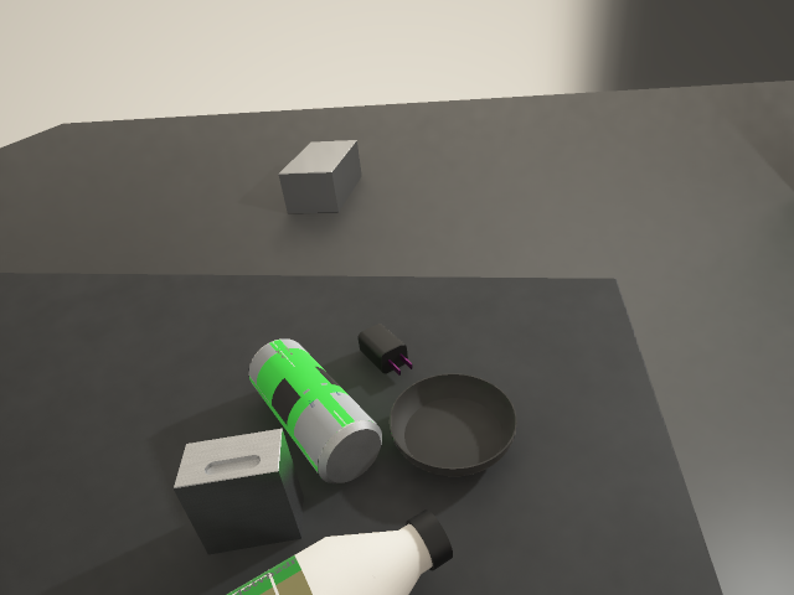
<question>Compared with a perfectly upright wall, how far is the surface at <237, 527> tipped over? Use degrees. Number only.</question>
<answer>0</answer>
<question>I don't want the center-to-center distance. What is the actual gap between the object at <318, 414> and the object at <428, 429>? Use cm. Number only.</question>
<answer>0.7</answer>
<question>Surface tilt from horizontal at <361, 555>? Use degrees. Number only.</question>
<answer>24</answer>
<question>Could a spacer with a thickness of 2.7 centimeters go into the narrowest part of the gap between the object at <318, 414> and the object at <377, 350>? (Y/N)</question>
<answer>Y</answer>
